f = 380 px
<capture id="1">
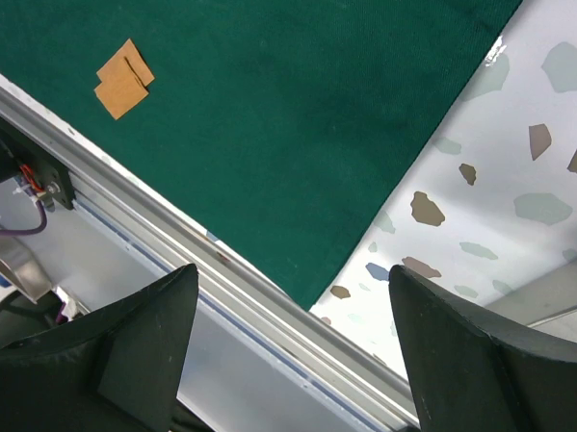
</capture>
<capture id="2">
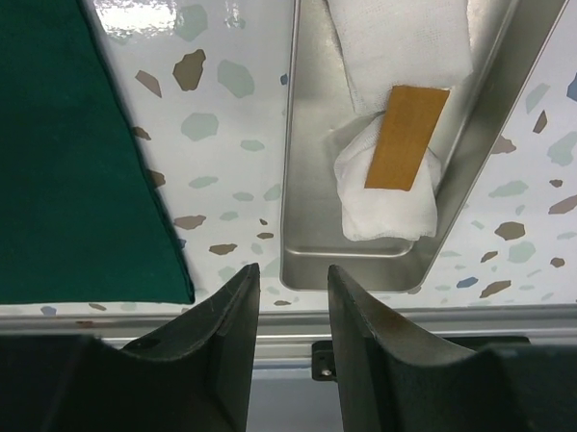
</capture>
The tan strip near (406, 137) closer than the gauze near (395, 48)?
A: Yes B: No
B
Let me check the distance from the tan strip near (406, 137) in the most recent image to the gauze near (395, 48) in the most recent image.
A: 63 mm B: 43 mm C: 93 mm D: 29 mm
B
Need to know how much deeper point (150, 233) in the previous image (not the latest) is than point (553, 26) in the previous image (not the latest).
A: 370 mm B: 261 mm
B
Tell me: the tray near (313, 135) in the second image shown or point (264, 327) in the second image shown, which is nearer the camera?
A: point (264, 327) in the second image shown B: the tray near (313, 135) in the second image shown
B
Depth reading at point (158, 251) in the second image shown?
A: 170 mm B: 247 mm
B
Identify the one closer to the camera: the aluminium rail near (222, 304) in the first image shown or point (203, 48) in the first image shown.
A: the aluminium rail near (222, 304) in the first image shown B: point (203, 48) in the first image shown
B
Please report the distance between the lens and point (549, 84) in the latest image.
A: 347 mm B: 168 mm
B
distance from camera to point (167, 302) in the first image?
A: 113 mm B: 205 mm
A
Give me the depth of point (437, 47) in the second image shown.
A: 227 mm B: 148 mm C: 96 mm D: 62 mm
B
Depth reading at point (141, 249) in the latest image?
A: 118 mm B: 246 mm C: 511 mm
B
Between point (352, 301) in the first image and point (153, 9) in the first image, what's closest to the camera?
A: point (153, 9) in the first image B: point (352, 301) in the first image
A
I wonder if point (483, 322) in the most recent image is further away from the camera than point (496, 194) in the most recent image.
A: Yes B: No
A
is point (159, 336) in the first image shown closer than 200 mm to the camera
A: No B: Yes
B
